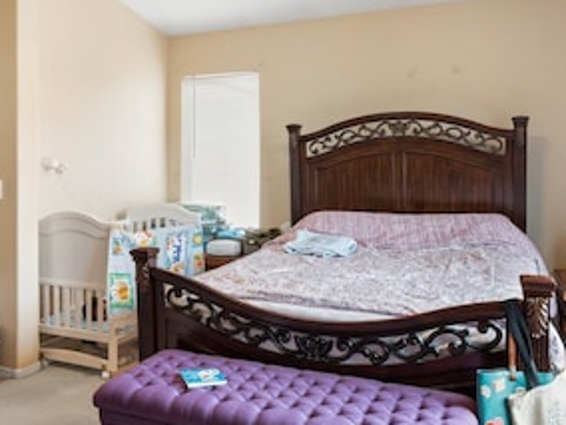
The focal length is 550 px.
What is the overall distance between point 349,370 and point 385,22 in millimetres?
3106

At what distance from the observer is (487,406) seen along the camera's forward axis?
1.94 m

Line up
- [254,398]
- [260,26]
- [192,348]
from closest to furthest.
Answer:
[254,398]
[192,348]
[260,26]

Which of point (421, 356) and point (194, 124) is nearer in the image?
point (421, 356)

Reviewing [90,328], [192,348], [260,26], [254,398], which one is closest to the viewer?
[254,398]

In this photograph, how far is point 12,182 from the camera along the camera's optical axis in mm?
3186

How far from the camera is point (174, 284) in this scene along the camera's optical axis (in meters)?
2.50

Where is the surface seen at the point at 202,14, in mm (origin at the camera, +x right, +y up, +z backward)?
(-714, 1717, -4603)

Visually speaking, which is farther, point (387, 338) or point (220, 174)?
point (220, 174)

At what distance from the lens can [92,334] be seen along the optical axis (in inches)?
132

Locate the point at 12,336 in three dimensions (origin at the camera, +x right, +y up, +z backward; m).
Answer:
(-1.65, -0.74, -3.26)

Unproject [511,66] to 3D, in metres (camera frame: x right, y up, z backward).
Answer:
(1.66, 1.09, -4.18)

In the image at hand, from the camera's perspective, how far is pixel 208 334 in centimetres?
249

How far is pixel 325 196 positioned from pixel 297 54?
128 centimetres

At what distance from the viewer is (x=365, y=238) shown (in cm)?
388

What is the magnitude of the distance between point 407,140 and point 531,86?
0.94m

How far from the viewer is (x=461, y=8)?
4.26 m

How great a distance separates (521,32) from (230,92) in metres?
2.38

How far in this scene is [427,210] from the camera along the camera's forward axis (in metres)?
4.21

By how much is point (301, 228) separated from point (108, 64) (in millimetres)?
2010

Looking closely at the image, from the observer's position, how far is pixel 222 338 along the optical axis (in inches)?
97.2

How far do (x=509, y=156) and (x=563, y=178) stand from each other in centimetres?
42

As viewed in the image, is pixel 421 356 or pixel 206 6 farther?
pixel 206 6
